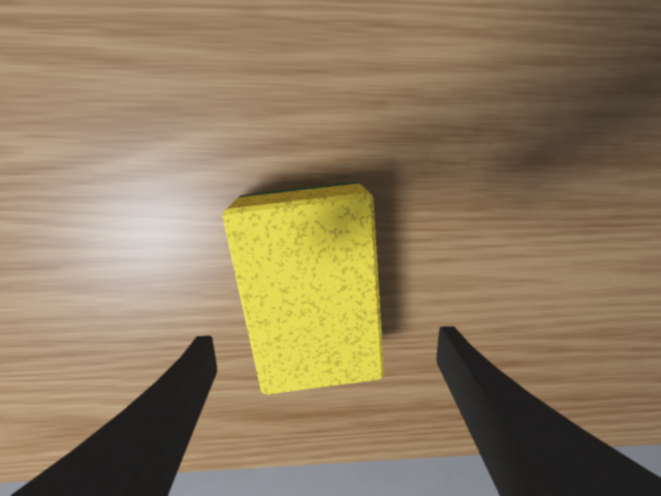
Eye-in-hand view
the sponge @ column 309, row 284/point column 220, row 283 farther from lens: point column 220, row 283
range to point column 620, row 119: 7 inches
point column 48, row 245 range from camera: 7 inches
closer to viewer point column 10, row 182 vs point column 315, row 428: point column 10, row 182
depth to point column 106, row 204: 7 inches
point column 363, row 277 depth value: 6 inches
